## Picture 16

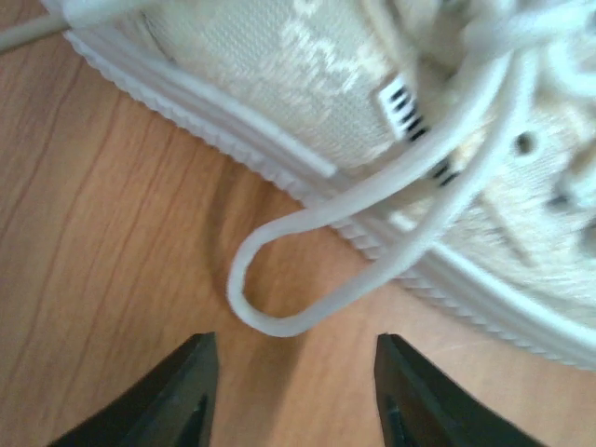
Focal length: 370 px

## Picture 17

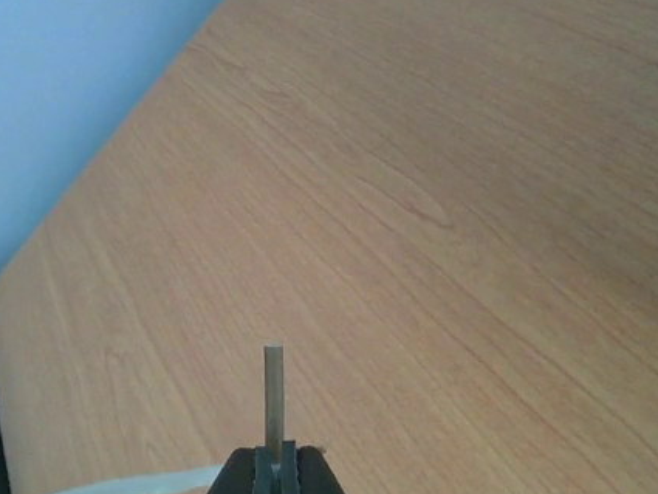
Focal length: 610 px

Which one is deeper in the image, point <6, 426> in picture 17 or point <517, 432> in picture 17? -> Looks like point <6, 426> in picture 17.
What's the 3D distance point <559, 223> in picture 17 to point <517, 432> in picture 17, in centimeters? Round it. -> Straight line: 9cm.
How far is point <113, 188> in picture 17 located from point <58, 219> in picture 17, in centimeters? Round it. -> Estimated: 8cm.
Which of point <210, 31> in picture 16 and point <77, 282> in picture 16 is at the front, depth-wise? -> Looks like point <210, 31> in picture 16.
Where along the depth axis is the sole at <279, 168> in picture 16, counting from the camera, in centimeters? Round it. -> Approximately 10cm.
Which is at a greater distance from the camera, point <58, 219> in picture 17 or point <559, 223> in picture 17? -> Point <58, 219> in picture 17 is more distant.
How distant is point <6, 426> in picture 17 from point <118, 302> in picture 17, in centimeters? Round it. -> Somewhere around 14cm.
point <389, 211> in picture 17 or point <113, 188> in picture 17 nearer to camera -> Point <389, 211> in picture 17 sits closer.
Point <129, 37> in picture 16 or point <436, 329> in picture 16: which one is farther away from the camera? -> Point <436, 329> in picture 16 is further.
